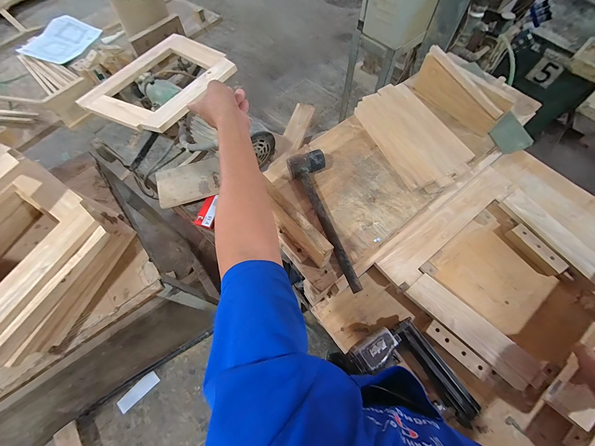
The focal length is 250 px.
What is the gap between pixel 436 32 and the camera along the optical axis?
102.0cm

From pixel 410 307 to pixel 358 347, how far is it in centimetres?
17.6

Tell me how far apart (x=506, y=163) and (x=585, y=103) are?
29.40 inches

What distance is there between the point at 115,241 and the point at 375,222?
26.89 inches

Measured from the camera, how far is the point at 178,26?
1106mm

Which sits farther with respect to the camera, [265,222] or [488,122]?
[488,122]

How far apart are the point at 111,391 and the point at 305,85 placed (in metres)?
2.42

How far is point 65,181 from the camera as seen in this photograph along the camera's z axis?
87.8cm

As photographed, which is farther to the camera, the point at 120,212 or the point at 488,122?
the point at 120,212

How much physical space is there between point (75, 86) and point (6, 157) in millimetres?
595

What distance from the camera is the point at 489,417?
20.45 inches

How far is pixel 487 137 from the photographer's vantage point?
0.64 metres

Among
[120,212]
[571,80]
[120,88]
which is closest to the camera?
[120,212]

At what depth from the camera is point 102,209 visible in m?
0.78

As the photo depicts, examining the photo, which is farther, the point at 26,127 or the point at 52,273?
the point at 26,127

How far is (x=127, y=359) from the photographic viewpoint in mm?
1357

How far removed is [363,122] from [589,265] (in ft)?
2.14

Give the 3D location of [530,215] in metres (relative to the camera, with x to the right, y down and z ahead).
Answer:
(0.621, -0.020, 0.675)

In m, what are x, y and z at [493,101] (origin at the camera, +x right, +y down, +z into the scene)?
(0.446, -0.276, 0.577)

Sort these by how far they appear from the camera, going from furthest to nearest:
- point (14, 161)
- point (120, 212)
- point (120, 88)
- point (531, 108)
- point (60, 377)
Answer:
point (60, 377) > point (120, 88) > point (120, 212) > point (531, 108) > point (14, 161)

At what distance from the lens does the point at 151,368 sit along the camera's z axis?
1.36 metres

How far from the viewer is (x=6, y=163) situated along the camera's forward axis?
57.3cm

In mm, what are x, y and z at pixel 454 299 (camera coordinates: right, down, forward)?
(364, 178, 589)
